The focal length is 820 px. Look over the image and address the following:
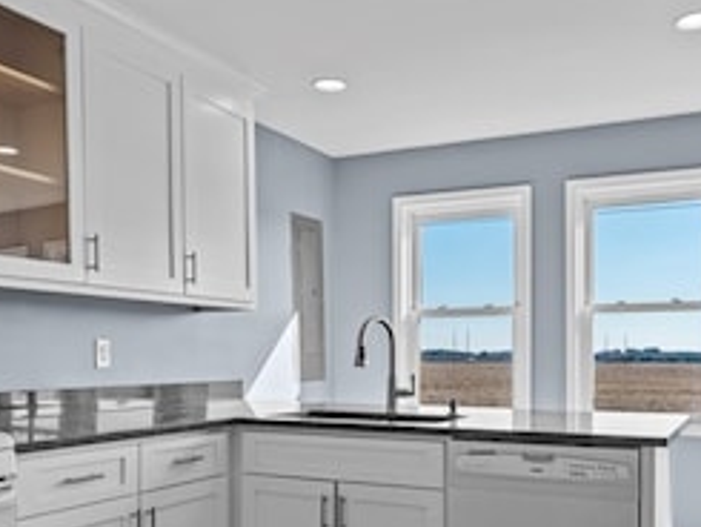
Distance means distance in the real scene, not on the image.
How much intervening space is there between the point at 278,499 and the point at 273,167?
89.1 inches

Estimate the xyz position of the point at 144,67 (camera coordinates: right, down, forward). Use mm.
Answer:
(-779, -721, 3305)

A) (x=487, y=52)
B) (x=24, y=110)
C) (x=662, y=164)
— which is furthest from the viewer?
(x=662, y=164)

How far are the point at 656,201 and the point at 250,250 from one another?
2.25 metres

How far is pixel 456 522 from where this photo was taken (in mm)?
2733

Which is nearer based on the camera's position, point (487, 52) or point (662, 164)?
point (487, 52)

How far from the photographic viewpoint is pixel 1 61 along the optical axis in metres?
2.76

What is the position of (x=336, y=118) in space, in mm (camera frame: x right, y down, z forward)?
(-69, -744, 4590)

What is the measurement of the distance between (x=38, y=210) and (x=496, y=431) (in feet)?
5.57

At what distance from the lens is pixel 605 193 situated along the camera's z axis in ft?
15.2

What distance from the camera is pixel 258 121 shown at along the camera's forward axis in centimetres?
464

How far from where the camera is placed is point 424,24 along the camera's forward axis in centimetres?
337

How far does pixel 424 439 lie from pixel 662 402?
7.02 ft

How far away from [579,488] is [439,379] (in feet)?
8.34

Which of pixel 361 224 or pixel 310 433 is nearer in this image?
pixel 310 433

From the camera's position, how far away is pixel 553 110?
4436 millimetres

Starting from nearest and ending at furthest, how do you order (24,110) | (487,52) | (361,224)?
(24,110)
(487,52)
(361,224)

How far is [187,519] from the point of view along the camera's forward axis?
291 cm

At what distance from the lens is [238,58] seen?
3.72m

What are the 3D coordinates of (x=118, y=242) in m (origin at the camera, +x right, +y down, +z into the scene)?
(-0.85, -0.06, 3.11)

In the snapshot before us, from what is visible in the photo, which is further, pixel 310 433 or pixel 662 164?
pixel 662 164

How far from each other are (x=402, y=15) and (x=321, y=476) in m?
1.77

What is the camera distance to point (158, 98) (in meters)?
3.37
